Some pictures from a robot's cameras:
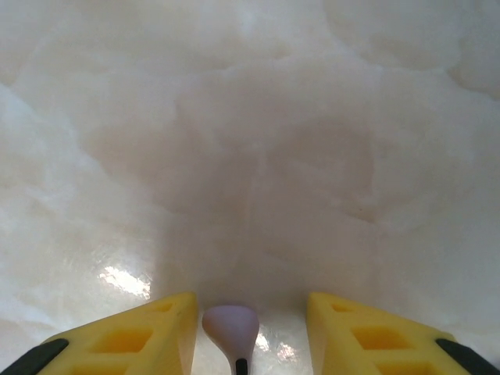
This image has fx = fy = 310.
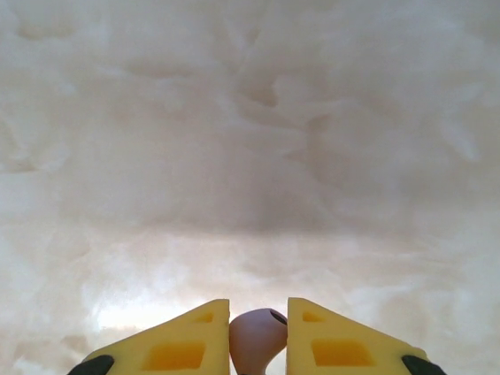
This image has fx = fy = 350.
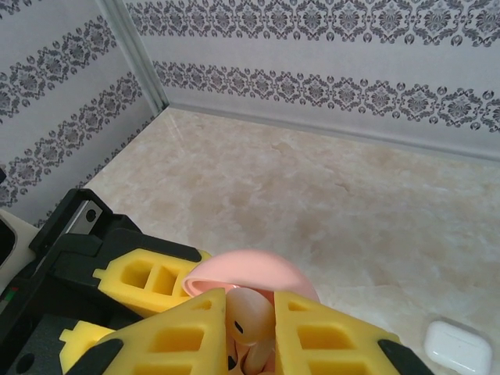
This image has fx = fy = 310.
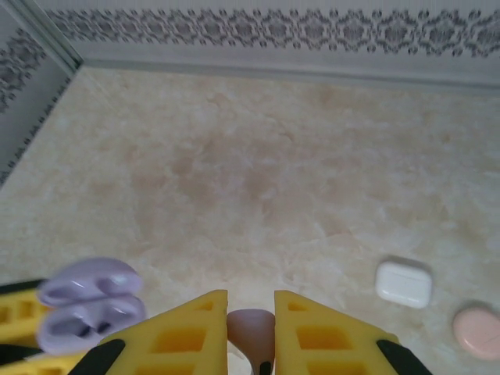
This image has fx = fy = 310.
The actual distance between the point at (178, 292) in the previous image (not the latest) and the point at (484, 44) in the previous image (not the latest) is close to 19.9 in.
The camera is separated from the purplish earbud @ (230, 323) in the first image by 3.5 in.
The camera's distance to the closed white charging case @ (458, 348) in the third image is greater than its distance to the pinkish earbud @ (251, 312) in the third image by 8.9 in.
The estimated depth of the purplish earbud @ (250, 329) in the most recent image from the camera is 3.5 in.
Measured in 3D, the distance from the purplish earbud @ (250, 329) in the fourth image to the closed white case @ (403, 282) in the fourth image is 12.6 in.
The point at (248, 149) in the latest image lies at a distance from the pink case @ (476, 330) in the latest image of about 14.4 in.
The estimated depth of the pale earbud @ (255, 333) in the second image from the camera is 3.6 in.
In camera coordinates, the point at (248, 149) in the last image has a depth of 19.6 in.
